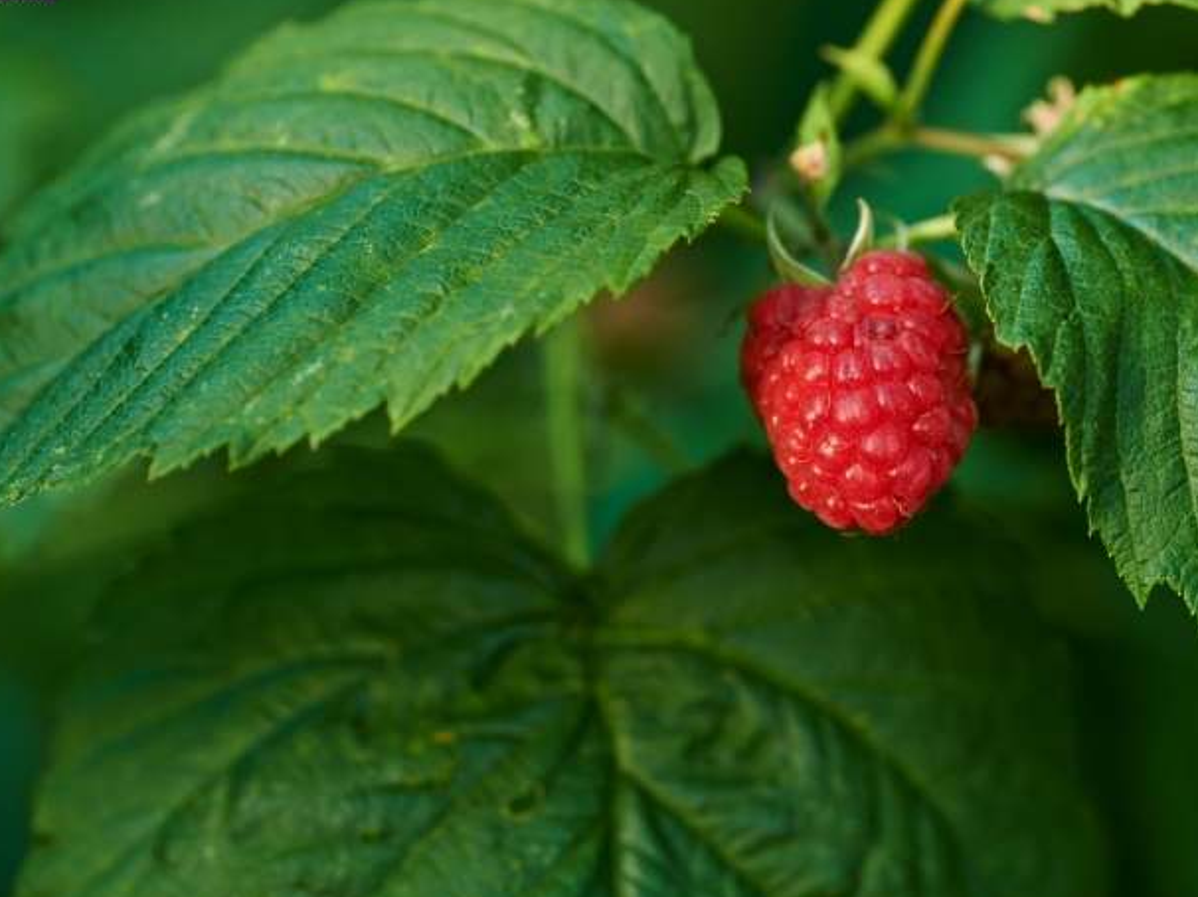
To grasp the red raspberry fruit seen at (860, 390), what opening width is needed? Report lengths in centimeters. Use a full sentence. The red raspberry fruit seen at (860, 390) is roughly 1.7 cm across.
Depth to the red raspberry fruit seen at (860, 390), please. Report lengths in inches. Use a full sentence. The red raspberry fruit seen at (860, 390) sits 9.2 in from the camera.
